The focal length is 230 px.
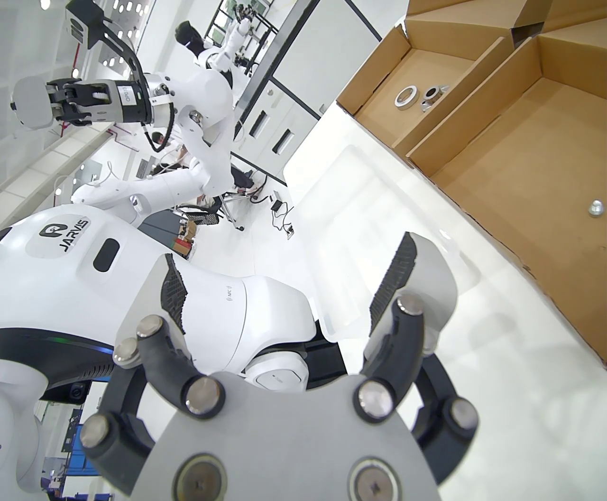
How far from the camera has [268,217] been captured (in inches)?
96.12

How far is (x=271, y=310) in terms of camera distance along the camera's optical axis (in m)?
0.493

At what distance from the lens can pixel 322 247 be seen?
52.6 cm

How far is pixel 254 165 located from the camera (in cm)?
107.9

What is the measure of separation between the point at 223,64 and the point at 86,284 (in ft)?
6.038

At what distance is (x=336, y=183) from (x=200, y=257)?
4249 millimetres

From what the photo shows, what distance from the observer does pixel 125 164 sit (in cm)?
608.2

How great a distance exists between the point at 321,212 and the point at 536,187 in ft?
1.152

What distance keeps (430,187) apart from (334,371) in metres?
0.500

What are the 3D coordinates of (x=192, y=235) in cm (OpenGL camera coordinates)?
(-209.4, 16.6, -470.5)

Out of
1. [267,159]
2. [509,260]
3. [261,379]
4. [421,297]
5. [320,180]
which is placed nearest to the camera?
[421,297]

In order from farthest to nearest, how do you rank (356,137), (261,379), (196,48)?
(196,48)
(356,137)
(261,379)

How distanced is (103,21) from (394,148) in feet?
1.444

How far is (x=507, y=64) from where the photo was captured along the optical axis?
26.0 centimetres

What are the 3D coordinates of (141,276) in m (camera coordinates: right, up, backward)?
(-0.253, -0.054, -0.375)

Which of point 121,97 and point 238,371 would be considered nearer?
point 121,97

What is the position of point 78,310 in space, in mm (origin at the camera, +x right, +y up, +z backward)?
(-288, -89, -294)

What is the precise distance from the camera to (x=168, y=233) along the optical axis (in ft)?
15.125

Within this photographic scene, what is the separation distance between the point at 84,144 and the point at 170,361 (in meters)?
7.696

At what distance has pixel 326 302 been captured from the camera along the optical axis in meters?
0.368

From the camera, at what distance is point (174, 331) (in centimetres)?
8.1

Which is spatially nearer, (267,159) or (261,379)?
(261,379)

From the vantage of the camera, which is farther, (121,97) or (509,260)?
(121,97)
